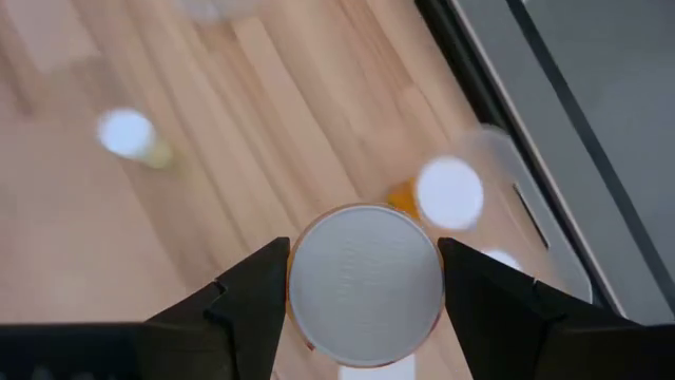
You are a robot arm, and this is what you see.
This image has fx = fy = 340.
[request] Quick one: is the white cap at (448, 186) under 8.3 cm wide?
[reply] yes
[request] How far does the white cap at (448, 186) lie from the point of view of this shot?
[reply] about 21.4 cm
